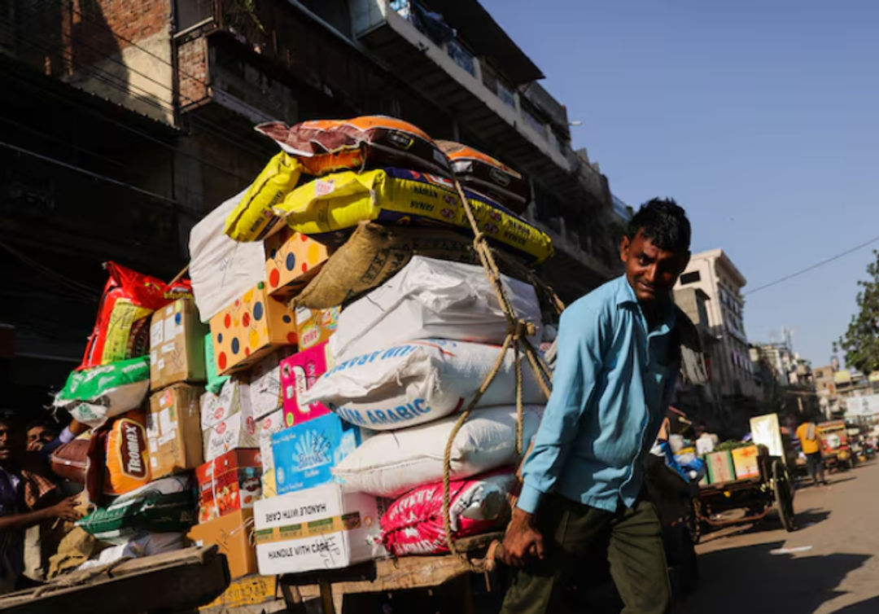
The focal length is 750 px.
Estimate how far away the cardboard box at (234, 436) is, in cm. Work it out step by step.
Opposite edges: (203, 442), (255, 427)
Physical span ≈ 29.6 cm
Span in the image = sqrt((255 - 203)^2 + (442 - 427)^2) = 54 px
Distance from the camera = focal length * physical span / span in the image = 750 * 29.6 / 54 = 411.1 cm
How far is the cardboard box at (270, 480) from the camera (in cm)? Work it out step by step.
Opposite edges: (268, 468), (270, 497)
Physical span ≈ 14.0 cm
Span in the image = sqrt((270 - 268)^2 + (497 - 468)^2) = 29 px
Distance from the camera = focal length * physical span / span in the image = 750 * 14.0 / 29 = 362.1 cm
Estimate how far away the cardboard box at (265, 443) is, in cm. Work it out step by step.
Opposite edges: (268, 415), (273, 466)
Physical span ≈ 26.7 cm
Span in the image = sqrt((273 - 268)^2 + (466 - 415)^2) = 51 px
Distance from the camera = focal length * physical span / span in the image = 750 * 26.7 / 51 = 392.6 cm
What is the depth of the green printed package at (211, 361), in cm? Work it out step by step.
Opposite edges: (211, 333), (212, 393)
Physical span ≈ 35.4 cm
Span in the image = sqrt((212 - 211)^2 + (393 - 333)^2) = 60 px
Distance from the camera = focal length * physical span / span in the image = 750 * 35.4 / 60 = 442.5 cm
